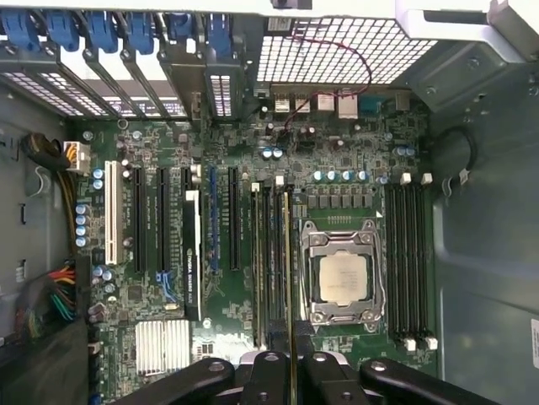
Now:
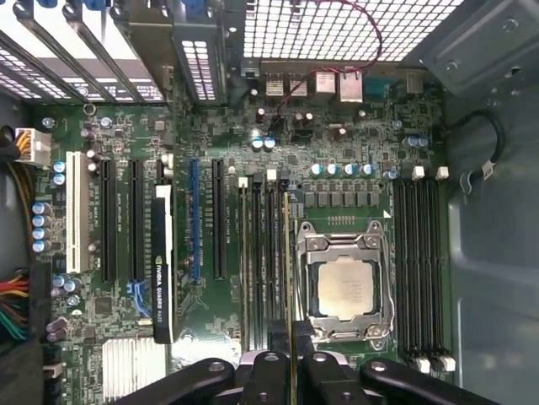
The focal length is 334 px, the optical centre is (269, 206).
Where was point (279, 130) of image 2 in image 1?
[286, 141]
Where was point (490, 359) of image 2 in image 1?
[468, 340]
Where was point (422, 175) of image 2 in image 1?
[409, 180]
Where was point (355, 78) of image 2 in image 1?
[351, 98]
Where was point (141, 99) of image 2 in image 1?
[167, 115]
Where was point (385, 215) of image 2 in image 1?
[377, 215]
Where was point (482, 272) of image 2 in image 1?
[460, 264]
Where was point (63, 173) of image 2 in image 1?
[101, 179]
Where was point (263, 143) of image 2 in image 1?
[272, 153]
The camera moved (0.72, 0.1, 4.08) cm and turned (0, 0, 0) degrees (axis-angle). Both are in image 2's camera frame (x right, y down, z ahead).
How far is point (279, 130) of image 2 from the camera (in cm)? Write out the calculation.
Same point in image 1: (286, 141)
Lens distortion: small
With the camera's turn undone = (286, 141) rotated by (0, 0, 0) degrees = (286, 141)
Shift in y = 141 − 130 = 11 px
Pixels from centre = 141 − 206 = -65 px
Depth = (focal length × move down − pixels from centre × move ahead) / shift = (334 × 0.1 − (-65) × 4.08) / 11 = (33.4 − (-265.2)) / 11 = 298.6 / 11 = 27.1 cm
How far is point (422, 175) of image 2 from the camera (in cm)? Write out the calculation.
Same point in image 1: (409, 180)
Lens distortion: small
With the camera's turn undone = (409, 180) rotated by (0, 0, 0) degrees = (409, 180)
Shift in x = 409 − 422 = -13 px
Pixels from centre = 409 − 269 = 140 px
Depth = (focal length × move right − pixels from centre × move ahead) / shift = (334 × 0.72 − 140 × 4.08) / (-13) = (240.48 − 571.2) / (-13) = -330.72 / (-13) = 25.4 cm
